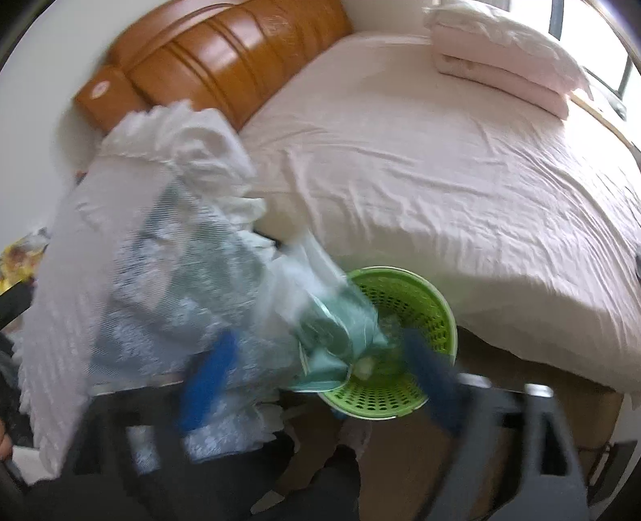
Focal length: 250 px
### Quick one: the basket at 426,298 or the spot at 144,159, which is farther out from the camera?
the basket at 426,298

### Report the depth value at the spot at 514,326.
44.2 cm

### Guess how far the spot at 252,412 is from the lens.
55.8 cm

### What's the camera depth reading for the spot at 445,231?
46.4 cm

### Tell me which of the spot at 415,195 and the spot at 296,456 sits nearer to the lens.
the spot at 415,195

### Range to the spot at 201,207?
27.9 cm

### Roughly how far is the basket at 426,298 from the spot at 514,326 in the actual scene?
27.6 cm

